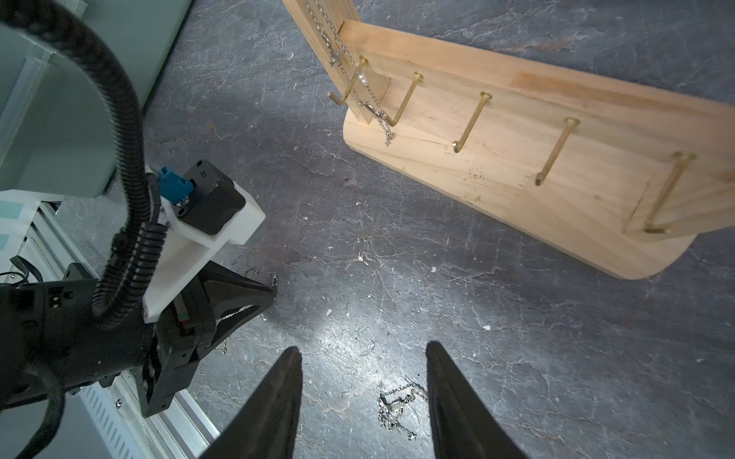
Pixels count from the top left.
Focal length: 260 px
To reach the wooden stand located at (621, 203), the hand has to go right.
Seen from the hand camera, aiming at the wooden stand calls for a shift up.
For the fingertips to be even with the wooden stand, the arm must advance 9 centimeters.
